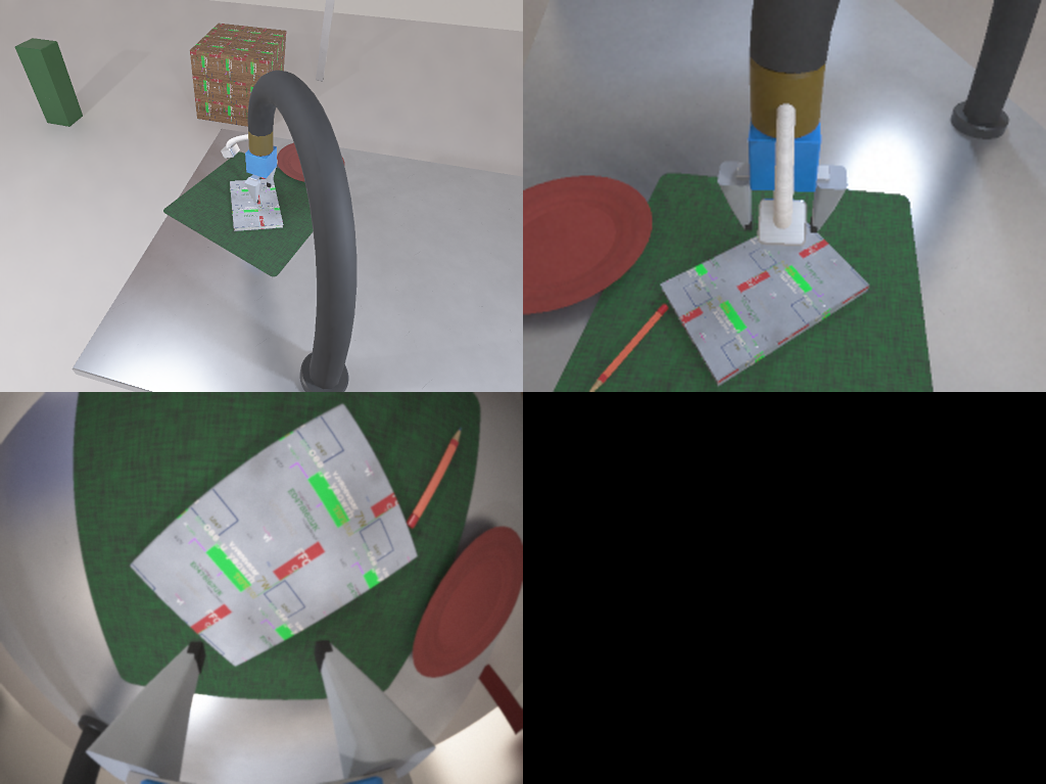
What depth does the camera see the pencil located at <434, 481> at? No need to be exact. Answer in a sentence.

Its depth is about 135 mm.

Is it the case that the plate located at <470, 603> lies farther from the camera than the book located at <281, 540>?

Yes

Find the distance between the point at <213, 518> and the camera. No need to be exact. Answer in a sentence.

It's about 146 mm away.

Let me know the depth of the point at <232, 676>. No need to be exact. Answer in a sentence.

That's 235 mm.

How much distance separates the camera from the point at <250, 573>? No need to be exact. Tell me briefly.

Roughly 166 mm from the viewpoint.

